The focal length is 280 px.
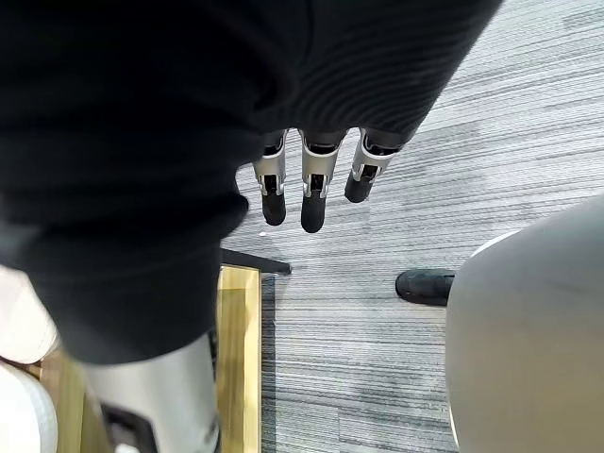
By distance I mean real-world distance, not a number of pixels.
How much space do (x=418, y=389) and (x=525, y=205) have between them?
37.1 centimetres

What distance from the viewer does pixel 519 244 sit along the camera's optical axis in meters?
0.144

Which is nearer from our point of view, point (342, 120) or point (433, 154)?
point (342, 120)

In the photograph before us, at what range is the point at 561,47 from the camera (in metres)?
0.500

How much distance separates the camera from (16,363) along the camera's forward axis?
9.18 inches

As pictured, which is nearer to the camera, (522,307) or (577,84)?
(522,307)

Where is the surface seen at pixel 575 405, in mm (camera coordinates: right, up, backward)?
(112, -66, -109)

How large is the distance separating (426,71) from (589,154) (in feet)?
2.036

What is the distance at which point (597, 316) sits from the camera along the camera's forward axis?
0.111 m

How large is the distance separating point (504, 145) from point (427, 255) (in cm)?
24.0

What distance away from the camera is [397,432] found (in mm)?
510

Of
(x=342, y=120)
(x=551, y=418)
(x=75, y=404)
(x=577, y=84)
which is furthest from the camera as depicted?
(x=577, y=84)

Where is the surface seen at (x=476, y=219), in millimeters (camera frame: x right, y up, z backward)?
(329, 34, -511)

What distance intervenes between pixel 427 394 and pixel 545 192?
0.402m

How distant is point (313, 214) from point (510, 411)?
13.7cm

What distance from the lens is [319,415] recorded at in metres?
0.571

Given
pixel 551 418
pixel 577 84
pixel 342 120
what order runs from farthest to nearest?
1. pixel 577 84
2. pixel 551 418
3. pixel 342 120

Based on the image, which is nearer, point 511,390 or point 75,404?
point 511,390

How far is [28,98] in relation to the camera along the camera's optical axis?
0.035 m

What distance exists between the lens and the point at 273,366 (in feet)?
2.054

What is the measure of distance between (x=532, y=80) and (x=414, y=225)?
13.17 inches

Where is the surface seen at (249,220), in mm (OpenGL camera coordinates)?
(-109, 45, -706)

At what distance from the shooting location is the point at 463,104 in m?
0.550
